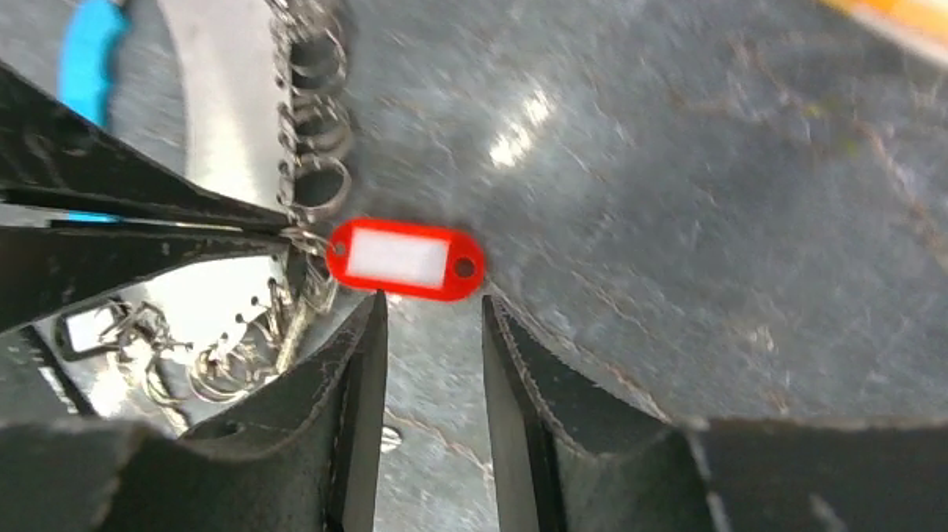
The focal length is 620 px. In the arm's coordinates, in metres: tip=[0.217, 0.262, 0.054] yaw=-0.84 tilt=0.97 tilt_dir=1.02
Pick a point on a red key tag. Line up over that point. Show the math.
Red key tag: at (391, 256)
Where the gripper would land: (487, 302)
Offset right in the image: about -0.026 m
Offset up in the image: about 0.013 m
Image right, in the arm's axes = (cos(yaw), sin(yaw)) = (cos(-0.84), sin(-0.84)) = (0.667, -0.745)
Image up, in the arm's axes = (-sin(yaw), cos(yaw)) = (0.745, 0.667)
Move = offset right * image right + offset up * image up = -0.026 * (0.667, -0.745) + 0.013 * (0.745, 0.667) = (-0.008, 0.028) m
Goal = tip + move = (0.217, 0.262) + (-0.008, 0.028) = (0.209, 0.290) m
Distance to move = sqrt((-0.008)^2 + 0.028^2) = 0.029 m
Lined up before moving (within 0.02 m)? 0.029 >= 0.02, so no
